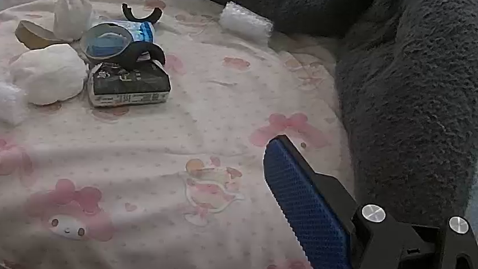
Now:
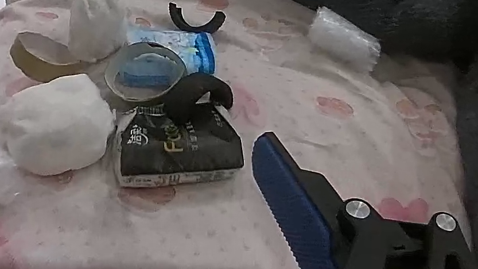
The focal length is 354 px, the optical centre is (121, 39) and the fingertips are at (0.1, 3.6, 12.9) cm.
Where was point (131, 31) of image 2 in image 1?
[96, 22]
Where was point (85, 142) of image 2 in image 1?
[69, 81]
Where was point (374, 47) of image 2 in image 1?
[267, 26]
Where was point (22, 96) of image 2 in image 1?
[27, 55]
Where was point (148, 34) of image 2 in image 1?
[108, 22]
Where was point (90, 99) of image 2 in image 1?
[71, 56]
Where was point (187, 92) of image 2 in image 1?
[134, 51]
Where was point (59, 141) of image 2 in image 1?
[52, 79]
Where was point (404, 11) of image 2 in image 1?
[291, 1]
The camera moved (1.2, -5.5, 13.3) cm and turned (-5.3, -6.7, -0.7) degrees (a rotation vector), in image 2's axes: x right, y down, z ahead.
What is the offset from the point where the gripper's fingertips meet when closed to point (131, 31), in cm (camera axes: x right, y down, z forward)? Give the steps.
In image 1: (96, 22)
Lens distortion: small
Without the rotation = (96, 22) rotated by (5.3, 6.7, 0.7) degrees = (138, -11)
Shift in y = -11 - 31 = -42 px
Pixels from centre = -11 - 39 = -50 px
Depth = (focal length × move down - pixels from centre × move ahead) / shift = (354 × (-5.5) - (-50) × 13.3) / (-42) = (-1947 - (-665)) / (-42) = -1282 / (-42) = 30.5 cm
Right of the camera = (x - centre x) × depth / focal length = (131 - 121) × 30.5 / 354 = 0.9 cm
Down from the camera = (y - centre y) × depth / focal length = (31 - 39) × 30.5 / 354 = -0.7 cm
Offset = (right, down, depth) - fingertips = (0.9, -0.7, 30.5) - (0.1, 3.6, 12.9) = (0.8, -4.3, 17.6) cm
Between the fingers? no
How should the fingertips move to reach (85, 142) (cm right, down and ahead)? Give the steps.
In image 1: (69, 81)
Lens distortion: small
Without the rotation = (69, 81) rotated by (5.3, 6.7, 0.7) degrees = (111, 47)
Shift in y = 47 - 142 = -95 px
Pixels from centre = 47 - 39 = 8 px
Depth = (focal length × move down - pixels from centre × move ahead) / shift = (354 × (-5.5) - 8 × 13.3) / (-95) = (-1947 - 106.4) / (-95) = -2053.4 / (-95) = 21.6 cm
Right of the camera ≈ -2.3 cm
Down from the camera ≈ 6.5 cm
Offset = (right, down, depth) - fingertips = (-2.3, 6.5, 21.6) - (0.1, 3.6, 12.9) = (-2.4, 2.9, 8.7) cm
Between the fingers? no
